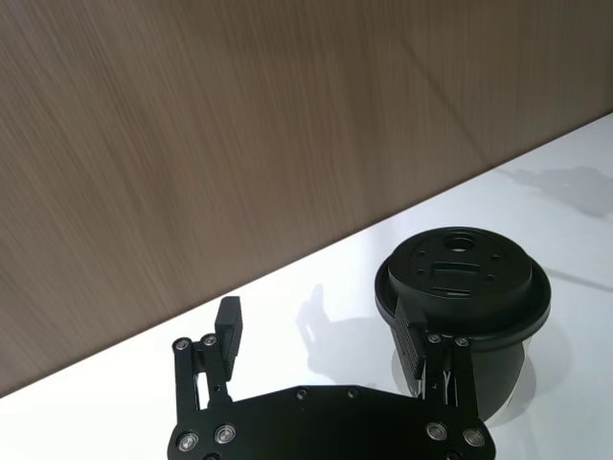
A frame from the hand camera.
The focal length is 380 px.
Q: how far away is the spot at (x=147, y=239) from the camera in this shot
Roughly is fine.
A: 35 centimeters
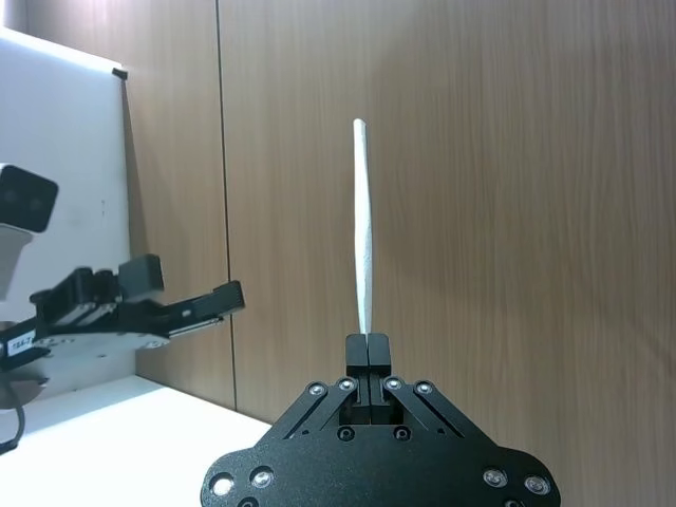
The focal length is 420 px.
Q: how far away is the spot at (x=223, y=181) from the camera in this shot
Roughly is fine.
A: 68 centimeters
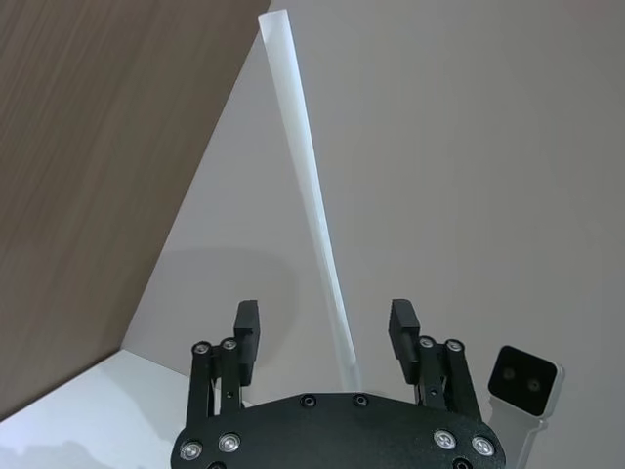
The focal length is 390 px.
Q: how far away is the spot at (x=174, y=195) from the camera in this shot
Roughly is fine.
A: 58 centimeters
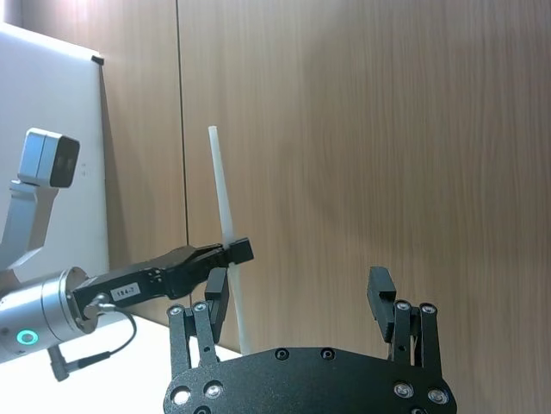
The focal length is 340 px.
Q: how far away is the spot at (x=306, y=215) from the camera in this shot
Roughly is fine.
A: 50 centimeters
